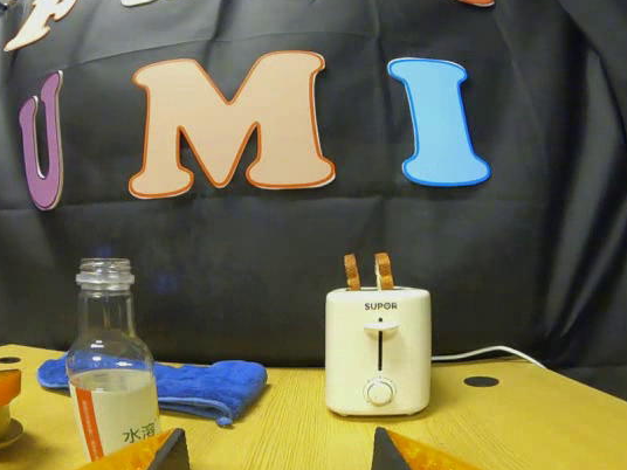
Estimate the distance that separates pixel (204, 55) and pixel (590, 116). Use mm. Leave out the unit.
854
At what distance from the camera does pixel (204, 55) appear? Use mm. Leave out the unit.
691
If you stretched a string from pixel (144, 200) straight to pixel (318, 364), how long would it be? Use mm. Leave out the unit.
495
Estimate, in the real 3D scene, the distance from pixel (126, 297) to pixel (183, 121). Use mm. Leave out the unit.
545
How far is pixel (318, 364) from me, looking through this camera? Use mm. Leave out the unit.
667
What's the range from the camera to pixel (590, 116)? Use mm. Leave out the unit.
634
